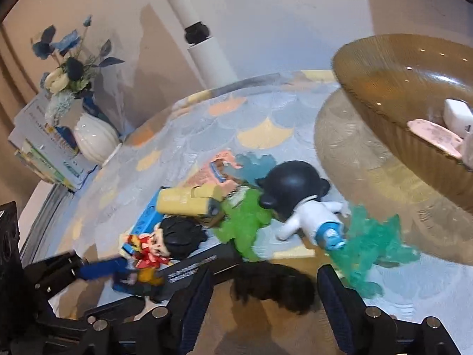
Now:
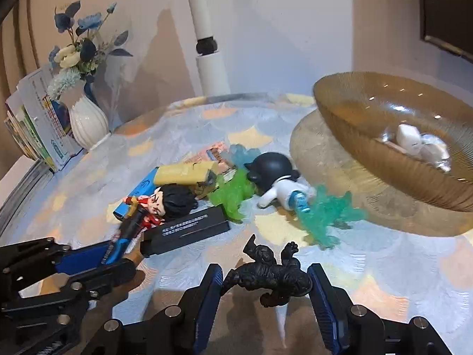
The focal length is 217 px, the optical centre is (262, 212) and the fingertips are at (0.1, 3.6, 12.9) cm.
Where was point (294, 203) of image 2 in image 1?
[324, 242]
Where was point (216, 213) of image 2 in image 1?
[225, 254]
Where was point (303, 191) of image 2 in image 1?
[335, 217]
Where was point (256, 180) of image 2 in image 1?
[271, 206]
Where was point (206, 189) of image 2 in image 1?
[214, 219]
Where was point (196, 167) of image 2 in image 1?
[195, 194]
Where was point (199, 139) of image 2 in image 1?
[205, 144]
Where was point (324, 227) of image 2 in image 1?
[363, 271]
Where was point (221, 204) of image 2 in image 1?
[232, 239]
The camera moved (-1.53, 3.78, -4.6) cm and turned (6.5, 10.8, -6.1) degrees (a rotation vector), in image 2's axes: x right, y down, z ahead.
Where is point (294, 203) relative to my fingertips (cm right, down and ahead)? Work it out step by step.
Same point in image 1: (324, 242)
Lens distortion: small
Corrected for the turn = (324, 242) rotated by (-6.5, -10.8, 6.1) degrees = (278, 270)
Disparity in y = 270 - 203 = 67 px
Pixels from centre = 270 - 212 = 58 px
Depth = (focal length * move down - pixels from centre * move ahead) / disparity = (217 * 3.78 - 58 * (-4.6)) / 67 = (820.26 - (-266.8)) / 67 = 1087.06 / 67 = 16.2 cm
Right of the camera = (x - centre x) * depth / focal length = (294 - 262) * 16.2 / 217 = 2.4 cm
Down from the camera = (y - centre y) * depth / focal length = (203 - 212) * 16.2 / 217 = -0.7 cm
Offset = (right, down, depth) - fingertips = (2.4, -0.7, 16.2) - (0.1, 3.6, 12.9) = (2.3, -4.3, 3.3) cm
Between the fingers? no
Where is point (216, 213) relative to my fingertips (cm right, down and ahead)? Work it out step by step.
Same point in image 1: (225, 254)
Lens distortion: small
Corrected for the turn = (225, 254) rotated by (-6.5, -10.8, 6.1) degrees = (173, 276)
Disparity in y = 276 - 213 = 63 px
Pixels from centre = 276 - 212 = 64 px
Depth = (focal length * move down - pixels from centre * move ahead) / disparity = (217 * 3.78 - 64 * (-4.6)) / 63 = (820.26 - (-294.4)) / 63 = 1114.66 / 63 = 17.7 cm
Right of the camera = (x - centre x) * depth / focal length = (216 - 262) * 17.7 / 217 = -3.8 cm
Down from the camera = (y - centre y) * depth / focal length = (213 - 212) * 17.7 / 217 = 0.1 cm
Offset = (right, down, depth) - fingertips = (-3.8, 0.1, 17.7) - (0.1, 3.6, 12.9) = (-3.9, -3.5, 4.8) cm
Between the fingers? no
